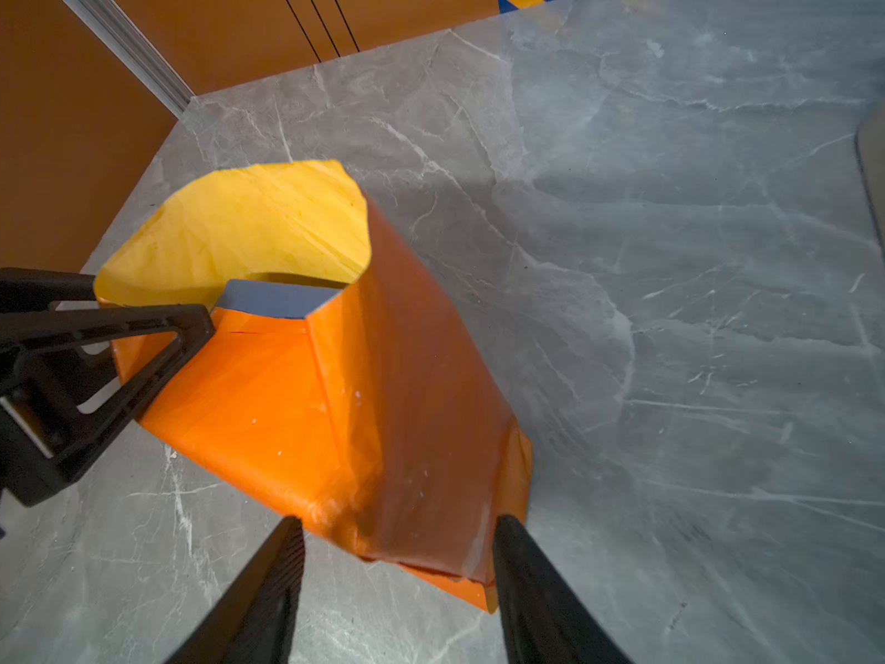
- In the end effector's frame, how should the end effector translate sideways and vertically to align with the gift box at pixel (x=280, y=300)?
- Left 1.9 inches and up 0.8 inches.
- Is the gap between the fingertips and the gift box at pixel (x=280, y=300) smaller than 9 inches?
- Yes.
